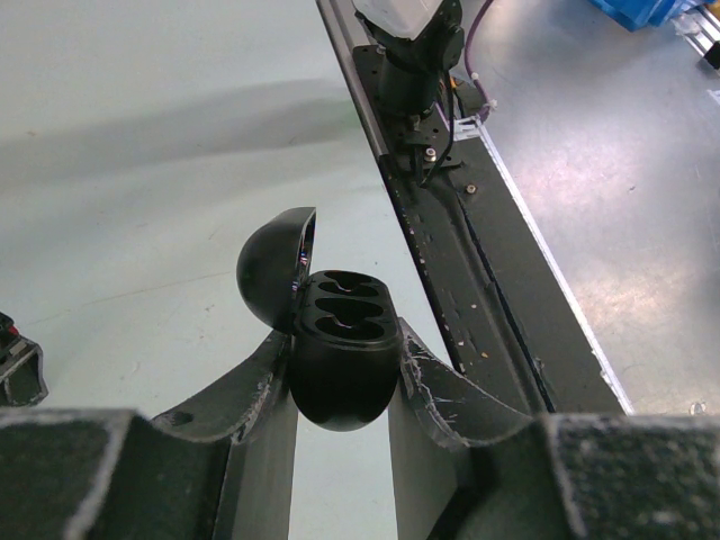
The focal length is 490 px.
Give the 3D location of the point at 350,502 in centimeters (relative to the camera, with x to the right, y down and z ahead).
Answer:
(-0.6, 15.6, 32.4)

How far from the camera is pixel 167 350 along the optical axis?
0.376 meters

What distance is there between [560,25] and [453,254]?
1.424ft

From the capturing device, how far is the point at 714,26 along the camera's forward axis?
0.708m

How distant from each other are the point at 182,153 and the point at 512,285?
34.2 centimetres

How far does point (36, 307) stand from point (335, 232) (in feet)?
0.838

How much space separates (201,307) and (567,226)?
0.357 meters

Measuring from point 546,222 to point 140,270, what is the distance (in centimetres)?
38.4

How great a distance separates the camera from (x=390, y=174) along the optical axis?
0.492 metres

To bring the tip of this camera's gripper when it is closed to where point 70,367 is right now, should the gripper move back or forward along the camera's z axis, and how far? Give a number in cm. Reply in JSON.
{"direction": "forward", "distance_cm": 21.1}

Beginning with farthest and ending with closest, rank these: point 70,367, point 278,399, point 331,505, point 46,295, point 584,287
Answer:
point 584,287, point 46,295, point 70,367, point 331,505, point 278,399

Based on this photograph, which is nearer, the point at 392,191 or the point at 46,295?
the point at 46,295

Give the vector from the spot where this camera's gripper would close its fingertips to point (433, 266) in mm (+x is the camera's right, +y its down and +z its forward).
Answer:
(71, -23, 293)

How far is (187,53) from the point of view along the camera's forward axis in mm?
555

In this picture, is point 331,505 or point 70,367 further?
point 70,367

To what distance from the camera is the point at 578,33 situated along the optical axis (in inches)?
26.10

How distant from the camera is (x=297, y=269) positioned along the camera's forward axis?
11.7 cm

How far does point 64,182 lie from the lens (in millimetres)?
444

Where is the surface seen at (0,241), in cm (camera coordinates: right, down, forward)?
(-30.8, -2.5, 40.6)

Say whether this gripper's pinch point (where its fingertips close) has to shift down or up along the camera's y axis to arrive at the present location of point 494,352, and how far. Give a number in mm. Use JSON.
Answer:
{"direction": "down", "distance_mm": 50}

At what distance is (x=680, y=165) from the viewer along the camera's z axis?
0.552 metres

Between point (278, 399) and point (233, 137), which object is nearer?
point (278, 399)

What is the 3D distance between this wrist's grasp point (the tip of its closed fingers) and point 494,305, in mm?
305

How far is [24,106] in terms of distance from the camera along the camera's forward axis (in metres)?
0.485

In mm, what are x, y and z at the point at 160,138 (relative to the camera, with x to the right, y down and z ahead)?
(-202, -133, 485)

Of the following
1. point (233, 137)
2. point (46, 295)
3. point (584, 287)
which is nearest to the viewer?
point (46, 295)

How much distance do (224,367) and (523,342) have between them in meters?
0.247
